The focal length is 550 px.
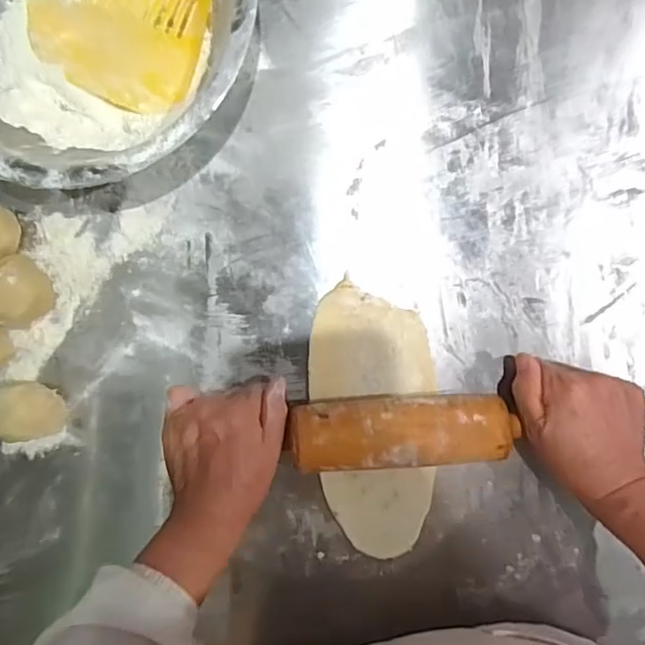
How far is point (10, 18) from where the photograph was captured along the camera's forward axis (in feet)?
1.50

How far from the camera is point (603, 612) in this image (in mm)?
491

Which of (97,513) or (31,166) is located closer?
(31,166)

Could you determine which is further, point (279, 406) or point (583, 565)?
point (583, 565)

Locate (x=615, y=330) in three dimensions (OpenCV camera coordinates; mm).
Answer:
(251, 7, 481)

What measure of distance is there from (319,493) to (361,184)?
27.0cm

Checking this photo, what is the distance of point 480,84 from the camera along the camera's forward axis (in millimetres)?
465

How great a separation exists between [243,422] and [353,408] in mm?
87

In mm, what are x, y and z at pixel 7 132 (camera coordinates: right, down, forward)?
(-256, -155, 435)

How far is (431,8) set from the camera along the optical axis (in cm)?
45.7

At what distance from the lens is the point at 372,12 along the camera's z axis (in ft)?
1.50

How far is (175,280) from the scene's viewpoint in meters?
0.47

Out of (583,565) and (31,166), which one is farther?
(583,565)

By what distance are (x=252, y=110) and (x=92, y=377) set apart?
10.71 inches

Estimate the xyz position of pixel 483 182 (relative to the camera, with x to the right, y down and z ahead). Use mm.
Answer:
(137, -119, 470)

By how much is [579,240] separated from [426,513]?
0.27 m

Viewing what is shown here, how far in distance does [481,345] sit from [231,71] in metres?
0.30

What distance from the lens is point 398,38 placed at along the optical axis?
45.9 centimetres

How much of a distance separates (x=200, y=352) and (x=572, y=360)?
0.32 metres

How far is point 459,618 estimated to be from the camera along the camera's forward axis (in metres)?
0.49

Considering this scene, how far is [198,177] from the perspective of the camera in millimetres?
470
